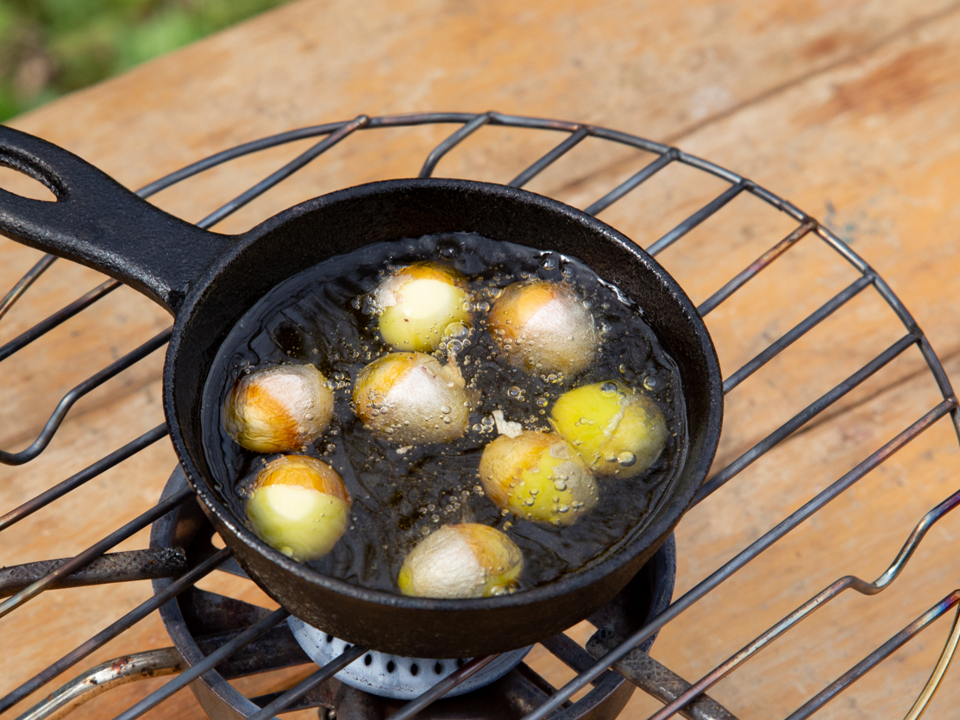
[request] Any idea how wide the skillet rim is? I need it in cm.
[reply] I'd put it at 14.1 cm.
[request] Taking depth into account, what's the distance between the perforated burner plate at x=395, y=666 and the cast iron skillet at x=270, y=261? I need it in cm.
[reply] About 12.7 cm apart.
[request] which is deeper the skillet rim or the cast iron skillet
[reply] The cast iron skillet is the more distant one.
